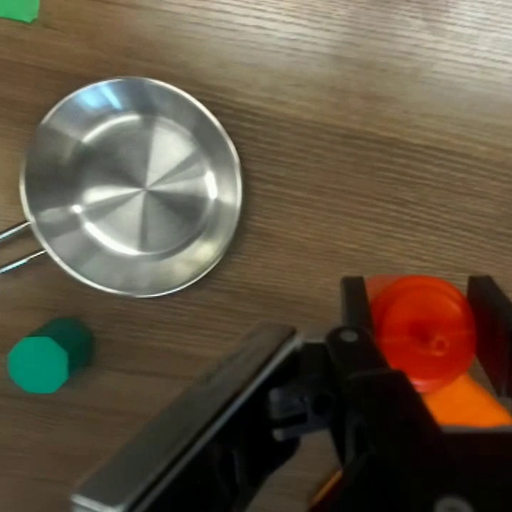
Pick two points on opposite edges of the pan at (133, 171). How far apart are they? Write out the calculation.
Physical size ~ 13.0 cm
Opposite edges: (88, 284), (98, 83)
Apparent size = sqrt((98 - 88)**2 + (284 - 83)**2) = 201 px
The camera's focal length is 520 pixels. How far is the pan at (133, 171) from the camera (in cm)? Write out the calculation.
Distance from the camera = focal length * physical size / apparent size = 520 * 13.0 / 201 = 33.6 cm
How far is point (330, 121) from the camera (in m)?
0.347
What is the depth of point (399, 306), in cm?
14.8
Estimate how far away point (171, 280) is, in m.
0.355
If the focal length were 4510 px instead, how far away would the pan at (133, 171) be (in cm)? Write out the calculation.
Distance from the camera = focal length * physical size / apparent size = 4510 * 13.0 / 201 = 291.7 cm
